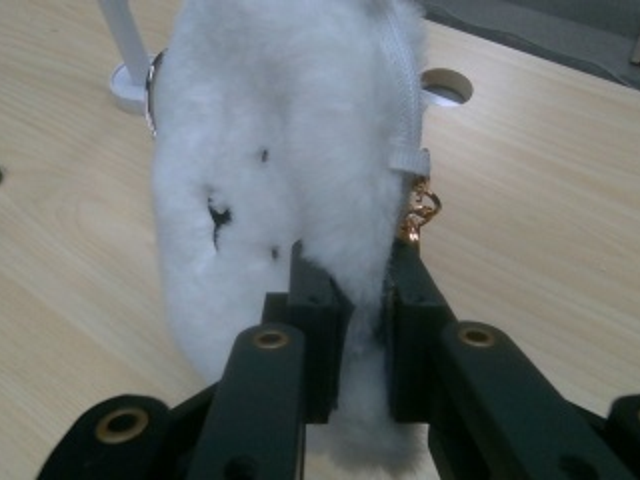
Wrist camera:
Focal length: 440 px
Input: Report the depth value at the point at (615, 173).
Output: That's 13.1 inches.
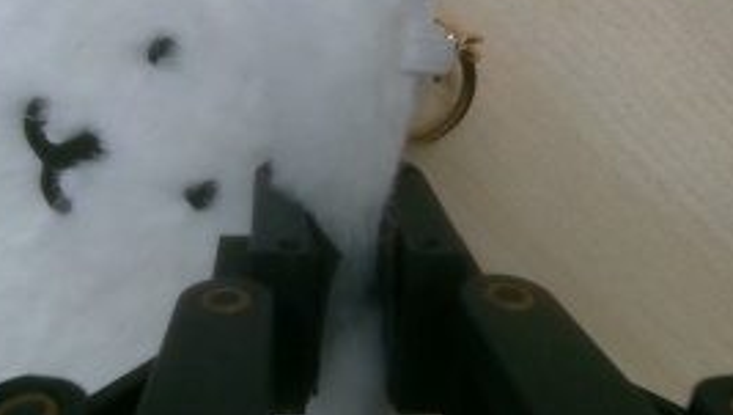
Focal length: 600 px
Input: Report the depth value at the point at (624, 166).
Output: That's 5.3 inches.
